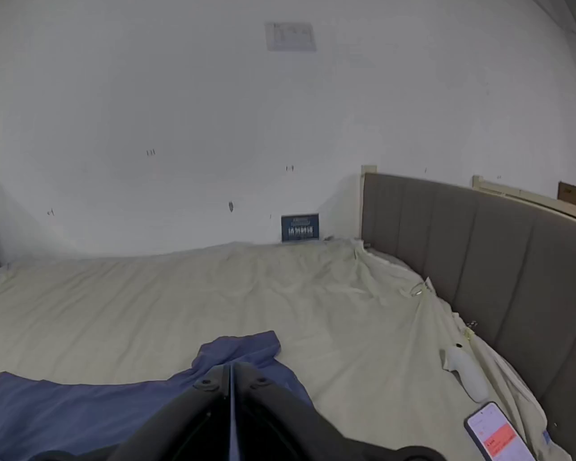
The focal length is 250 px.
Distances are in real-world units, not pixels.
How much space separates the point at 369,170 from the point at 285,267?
2.166 ft

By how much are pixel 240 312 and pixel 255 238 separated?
61.5cm

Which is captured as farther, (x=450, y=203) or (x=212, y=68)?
(x=212, y=68)

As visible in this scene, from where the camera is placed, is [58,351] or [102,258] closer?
[58,351]

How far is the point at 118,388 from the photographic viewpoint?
329 millimetres

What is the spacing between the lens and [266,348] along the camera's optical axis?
1.436ft

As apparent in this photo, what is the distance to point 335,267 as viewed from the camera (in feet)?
2.505

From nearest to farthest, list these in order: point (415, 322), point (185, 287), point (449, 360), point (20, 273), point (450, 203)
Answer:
1. point (449, 360)
2. point (415, 322)
3. point (450, 203)
4. point (185, 287)
5. point (20, 273)

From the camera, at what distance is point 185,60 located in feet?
2.992

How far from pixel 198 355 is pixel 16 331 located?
657 mm

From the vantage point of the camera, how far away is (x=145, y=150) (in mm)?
993

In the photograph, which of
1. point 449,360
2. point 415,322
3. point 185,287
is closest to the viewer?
point 449,360

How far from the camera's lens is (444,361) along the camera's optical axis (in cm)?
36.8

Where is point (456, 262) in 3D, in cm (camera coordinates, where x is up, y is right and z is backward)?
(-7.0, 44.4, -57.8)

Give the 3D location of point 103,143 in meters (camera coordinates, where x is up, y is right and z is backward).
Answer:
(0.444, -0.842, -0.945)

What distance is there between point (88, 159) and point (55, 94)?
0.453m

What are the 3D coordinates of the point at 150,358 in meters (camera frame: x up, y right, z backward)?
(-0.261, -0.272, -0.421)

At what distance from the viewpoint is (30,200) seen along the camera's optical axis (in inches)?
36.60

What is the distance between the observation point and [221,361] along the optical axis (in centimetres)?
41.3

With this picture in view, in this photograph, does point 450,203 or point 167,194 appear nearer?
point 450,203

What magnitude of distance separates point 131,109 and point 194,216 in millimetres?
593

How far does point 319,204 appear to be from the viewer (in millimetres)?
1166

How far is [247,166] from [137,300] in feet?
2.329
